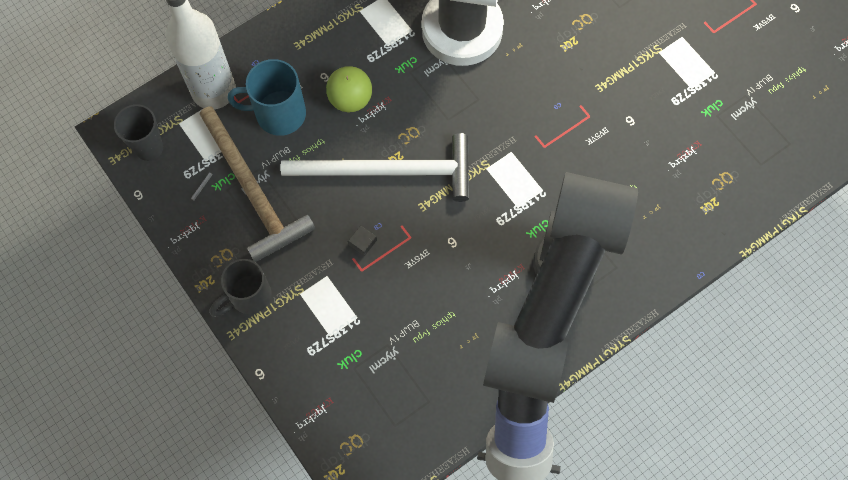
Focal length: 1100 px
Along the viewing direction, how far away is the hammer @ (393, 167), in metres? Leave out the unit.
1.79
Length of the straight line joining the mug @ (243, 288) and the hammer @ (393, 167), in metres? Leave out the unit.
0.31
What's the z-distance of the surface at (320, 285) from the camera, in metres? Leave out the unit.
1.75
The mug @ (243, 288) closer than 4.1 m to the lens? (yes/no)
Yes
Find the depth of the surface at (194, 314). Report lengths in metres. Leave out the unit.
2.43
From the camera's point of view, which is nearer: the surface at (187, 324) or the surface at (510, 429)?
surface at (510, 429)
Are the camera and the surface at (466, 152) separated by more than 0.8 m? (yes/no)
Yes
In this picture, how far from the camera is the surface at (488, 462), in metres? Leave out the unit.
1.35
